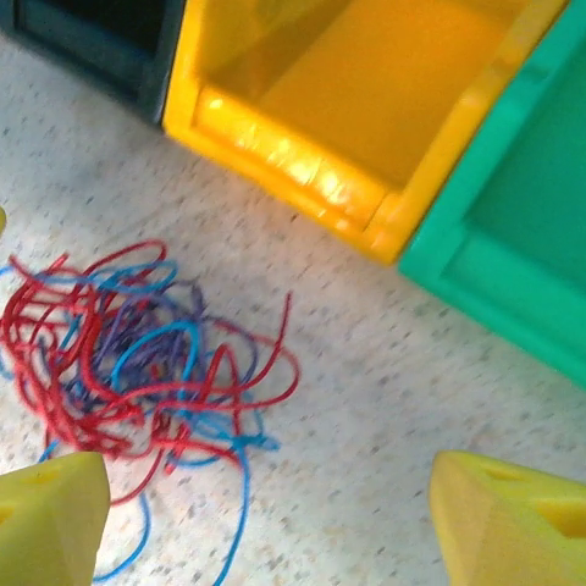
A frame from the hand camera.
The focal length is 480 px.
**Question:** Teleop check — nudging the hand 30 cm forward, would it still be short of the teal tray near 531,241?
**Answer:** No

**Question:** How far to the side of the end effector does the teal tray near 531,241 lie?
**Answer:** For the teal tray near 531,241: 11.6 cm right.

